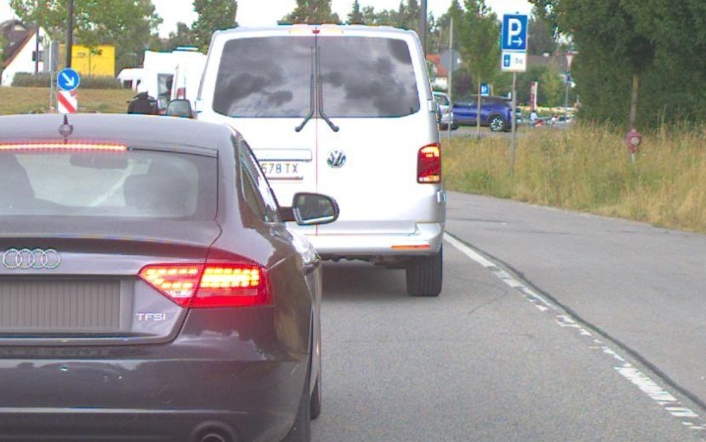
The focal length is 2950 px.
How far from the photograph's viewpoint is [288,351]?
985 cm

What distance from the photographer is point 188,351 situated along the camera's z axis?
9.66 metres

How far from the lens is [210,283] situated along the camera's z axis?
9.72m

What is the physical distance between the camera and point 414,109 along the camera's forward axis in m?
20.8

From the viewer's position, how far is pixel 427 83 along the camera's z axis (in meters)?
20.8

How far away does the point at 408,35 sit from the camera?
20.8m

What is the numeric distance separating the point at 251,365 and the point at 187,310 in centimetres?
28

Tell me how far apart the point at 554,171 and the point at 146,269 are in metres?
37.4

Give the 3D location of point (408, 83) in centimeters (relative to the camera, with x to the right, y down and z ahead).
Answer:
(39, -96, 2083)

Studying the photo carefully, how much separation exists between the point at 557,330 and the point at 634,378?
3109 millimetres

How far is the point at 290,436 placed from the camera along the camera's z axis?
980cm

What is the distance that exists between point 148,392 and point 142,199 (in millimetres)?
798

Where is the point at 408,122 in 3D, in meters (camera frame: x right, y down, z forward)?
(0.39, -0.69, 20.67)

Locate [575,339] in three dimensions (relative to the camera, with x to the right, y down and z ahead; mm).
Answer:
(1360, 718, 18099)

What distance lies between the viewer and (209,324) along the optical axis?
9654 mm

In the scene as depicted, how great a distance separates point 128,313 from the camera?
9.75 m
